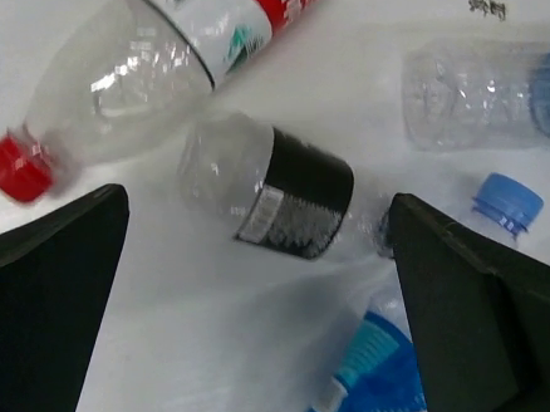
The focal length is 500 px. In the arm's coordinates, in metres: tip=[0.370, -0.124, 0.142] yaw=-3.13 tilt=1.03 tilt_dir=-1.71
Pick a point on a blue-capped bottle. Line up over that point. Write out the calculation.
Blue-capped bottle: at (372, 396)
Spot straight below the gripper: (223, 204)
Gap right in the image: about 0.073 m
Gap up in the image: about -0.090 m
Image right, in the arm's axes = (cos(yaw), sin(yaw)) = (cos(-3.13), sin(-3.13)) = (-1.000, -0.012)
Image up, in the arm's axes = (-sin(yaw), cos(yaw)) = (0.012, -1.000)
Move = gap right * image right + gap up * image up = 0.073 * (-1.000, -0.012) + (-0.090) * (0.012, -1.000) = (-0.074, 0.089) m
New position = tip + move = (0.370, -0.124) + (-0.074, 0.089) = (0.296, -0.035) m
Distance to move = sqrt((-0.074)^2 + 0.089^2) = 0.116 m
Lined up before moving (within 0.02 m)? 0.116 >= 0.02, so no
